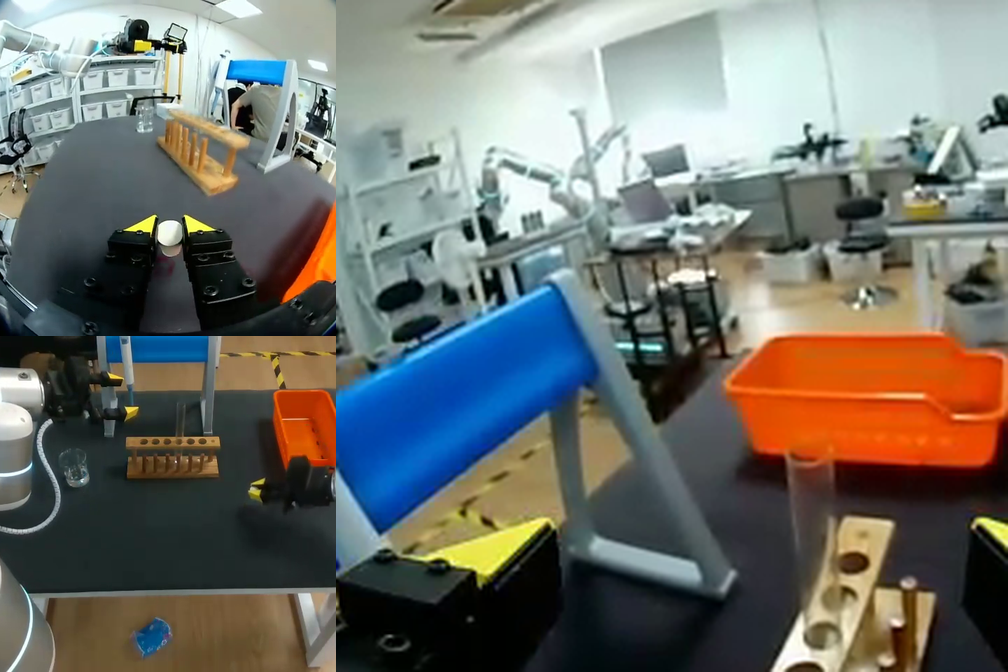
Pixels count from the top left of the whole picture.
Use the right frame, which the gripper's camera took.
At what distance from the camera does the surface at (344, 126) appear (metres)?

That's 3.996 metres.

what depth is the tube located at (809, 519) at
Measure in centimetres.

Around 23.7 centimetres.

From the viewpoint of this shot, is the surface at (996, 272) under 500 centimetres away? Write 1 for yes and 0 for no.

1

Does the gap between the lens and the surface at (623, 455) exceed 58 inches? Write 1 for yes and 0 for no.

1

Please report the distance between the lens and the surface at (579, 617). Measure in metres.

I'd estimate 0.434 metres.

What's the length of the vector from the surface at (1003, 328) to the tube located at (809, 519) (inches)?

That's roughly 96.6 inches.

